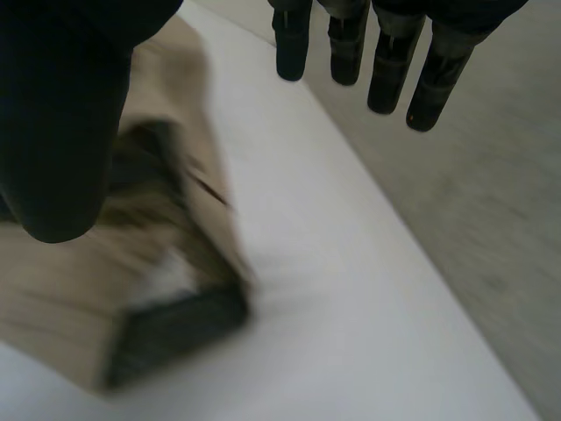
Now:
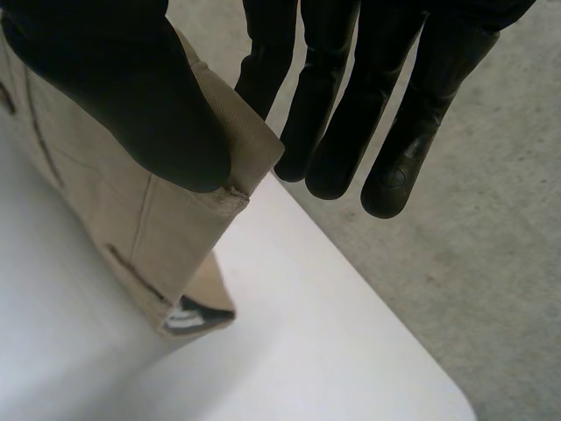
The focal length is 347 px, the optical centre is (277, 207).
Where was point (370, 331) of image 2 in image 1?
out of view
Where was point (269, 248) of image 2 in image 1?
[392, 306]
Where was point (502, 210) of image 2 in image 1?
out of view
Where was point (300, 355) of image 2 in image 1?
out of view
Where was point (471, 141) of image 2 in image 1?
out of view
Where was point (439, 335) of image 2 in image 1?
out of view
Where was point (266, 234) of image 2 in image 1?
[389, 287]
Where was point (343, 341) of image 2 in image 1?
out of view
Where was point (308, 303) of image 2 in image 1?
[438, 393]
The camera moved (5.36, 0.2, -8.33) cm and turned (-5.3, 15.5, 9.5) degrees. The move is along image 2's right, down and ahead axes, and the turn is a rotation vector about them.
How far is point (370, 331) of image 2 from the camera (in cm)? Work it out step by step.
Same point in image 1: out of view, so can't triangulate
Depth ≈ 60.9 cm
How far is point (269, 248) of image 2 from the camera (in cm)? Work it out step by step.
Same point in image 1: (392, 306)
Lens distortion: small
Without the rotation = (392, 306) rotated by (5.3, -15.5, -9.5) degrees = (304, 256)
Shift in x = 304 - 269 = 35 px
Pixels from centre = 304 - 277 = 27 px
Depth = (focal length × move right - pixels from centre × move ahead) / shift = (347 × 5.36 - 27 × (-8.33)) / 35 = (1859.92 - (-224.91)) / 35 = 2084.83 / 35 = 59.6 cm
